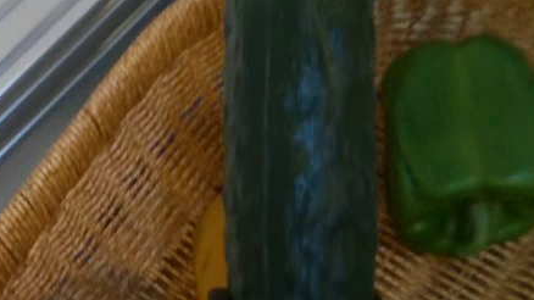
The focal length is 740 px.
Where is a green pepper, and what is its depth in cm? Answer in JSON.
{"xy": [467, 105], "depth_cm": 29.5}
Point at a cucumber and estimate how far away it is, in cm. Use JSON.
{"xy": [299, 21], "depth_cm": 14.1}
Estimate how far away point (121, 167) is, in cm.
31.9
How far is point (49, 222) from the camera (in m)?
0.30
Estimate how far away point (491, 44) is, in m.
0.31
